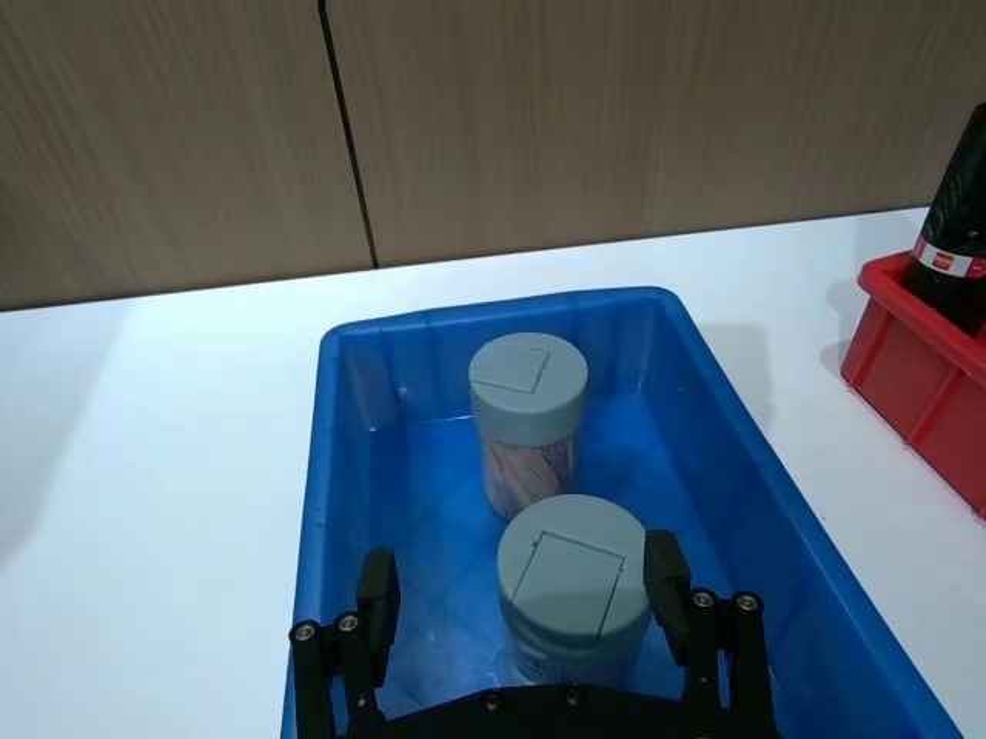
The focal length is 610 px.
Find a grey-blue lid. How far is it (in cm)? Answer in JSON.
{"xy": [529, 377], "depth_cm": 23.3}
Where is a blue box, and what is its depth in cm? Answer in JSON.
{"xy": [675, 450], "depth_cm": 30.0}
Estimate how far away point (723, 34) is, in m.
0.392
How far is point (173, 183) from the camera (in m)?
0.399
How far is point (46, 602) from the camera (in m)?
0.270
